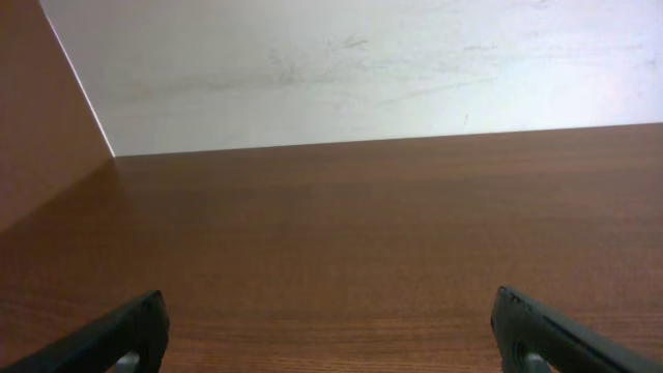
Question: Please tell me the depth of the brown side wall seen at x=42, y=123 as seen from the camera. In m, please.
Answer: Around 0.581 metres.

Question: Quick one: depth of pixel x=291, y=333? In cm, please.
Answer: Around 29.5 centimetres.

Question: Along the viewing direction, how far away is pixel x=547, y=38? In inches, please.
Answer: Around 20.4 inches.

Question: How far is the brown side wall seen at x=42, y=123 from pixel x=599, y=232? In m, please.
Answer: Around 0.838 metres.

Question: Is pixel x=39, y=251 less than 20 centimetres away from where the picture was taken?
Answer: No.

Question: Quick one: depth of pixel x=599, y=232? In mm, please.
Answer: Around 354 millimetres.

